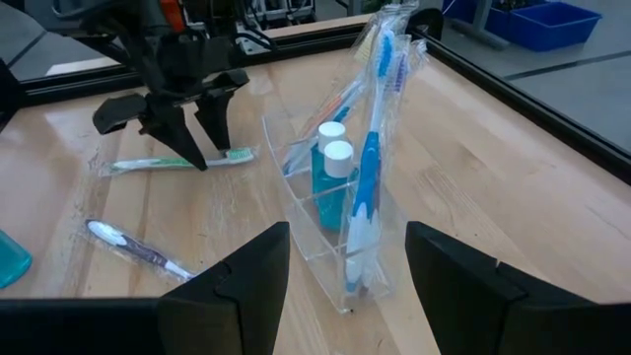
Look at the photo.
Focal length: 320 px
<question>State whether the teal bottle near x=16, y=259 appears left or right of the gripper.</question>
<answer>Left</answer>
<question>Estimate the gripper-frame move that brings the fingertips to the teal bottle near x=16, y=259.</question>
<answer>Left by 28.5cm, down by 11.5cm, forward by 14.6cm</answer>
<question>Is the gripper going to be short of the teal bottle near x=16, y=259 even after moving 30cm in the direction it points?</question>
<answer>No</answer>
